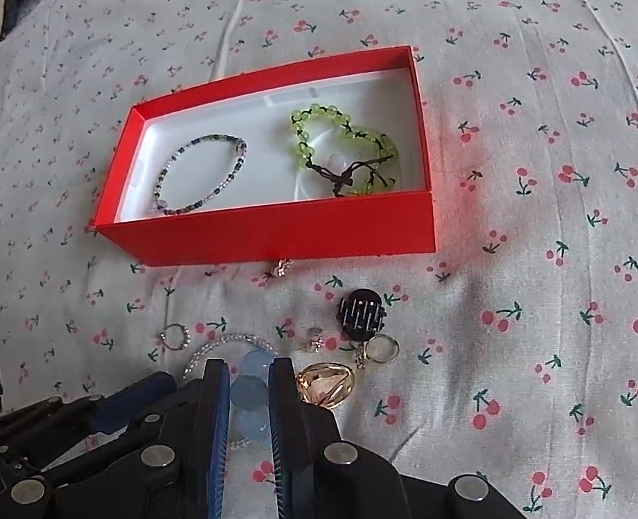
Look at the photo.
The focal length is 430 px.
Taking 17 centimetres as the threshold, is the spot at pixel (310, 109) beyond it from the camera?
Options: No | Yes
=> Yes
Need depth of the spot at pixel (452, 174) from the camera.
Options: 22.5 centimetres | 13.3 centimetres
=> 22.5 centimetres
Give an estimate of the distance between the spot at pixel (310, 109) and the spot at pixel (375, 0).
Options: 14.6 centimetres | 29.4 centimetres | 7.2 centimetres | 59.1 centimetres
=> 14.6 centimetres
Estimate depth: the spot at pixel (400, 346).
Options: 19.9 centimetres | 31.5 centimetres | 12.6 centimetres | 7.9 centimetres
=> 19.9 centimetres
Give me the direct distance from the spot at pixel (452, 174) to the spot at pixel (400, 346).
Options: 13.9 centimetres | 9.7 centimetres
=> 9.7 centimetres
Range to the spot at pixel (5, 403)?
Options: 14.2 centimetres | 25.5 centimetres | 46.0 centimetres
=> 25.5 centimetres
